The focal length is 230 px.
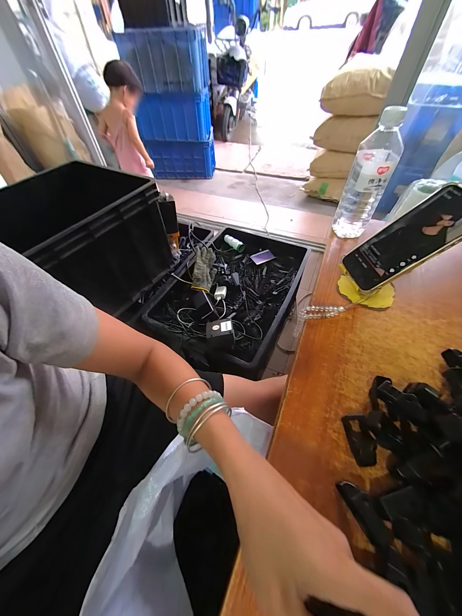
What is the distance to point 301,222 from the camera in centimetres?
159.1

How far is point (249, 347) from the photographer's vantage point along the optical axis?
2.352 feet

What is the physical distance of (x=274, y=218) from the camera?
5.463 ft

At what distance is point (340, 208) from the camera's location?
18.93 inches

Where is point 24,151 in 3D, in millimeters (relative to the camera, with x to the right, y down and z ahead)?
(-1686, -1282, 1851)

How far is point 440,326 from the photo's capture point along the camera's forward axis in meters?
0.36

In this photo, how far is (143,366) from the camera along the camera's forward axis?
0.925 ft

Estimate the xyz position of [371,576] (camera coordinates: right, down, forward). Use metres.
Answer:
(0.086, 0.165, 0.139)

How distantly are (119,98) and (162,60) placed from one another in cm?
74.1

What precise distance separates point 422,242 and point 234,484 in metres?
0.37

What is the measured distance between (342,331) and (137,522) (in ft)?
1.25

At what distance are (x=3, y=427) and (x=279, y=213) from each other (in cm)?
180.9

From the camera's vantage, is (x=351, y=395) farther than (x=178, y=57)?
No

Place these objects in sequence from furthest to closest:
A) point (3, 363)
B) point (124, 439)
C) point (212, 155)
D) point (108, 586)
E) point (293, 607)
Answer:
point (212, 155) → point (124, 439) → point (108, 586) → point (3, 363) → point (293, 607)

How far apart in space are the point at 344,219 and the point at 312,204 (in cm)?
155.5

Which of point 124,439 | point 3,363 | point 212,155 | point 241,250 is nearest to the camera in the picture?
point 3,363

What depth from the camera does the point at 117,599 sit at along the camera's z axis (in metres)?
0.28

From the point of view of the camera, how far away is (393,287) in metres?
0.40

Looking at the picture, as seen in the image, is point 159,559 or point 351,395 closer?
point 351,395

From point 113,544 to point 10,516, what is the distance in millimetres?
109

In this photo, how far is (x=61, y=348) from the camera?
0.20m

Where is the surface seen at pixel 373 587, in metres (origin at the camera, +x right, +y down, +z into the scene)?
(0.085, 0.167, 0.135)

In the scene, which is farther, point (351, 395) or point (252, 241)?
point (252, 241)
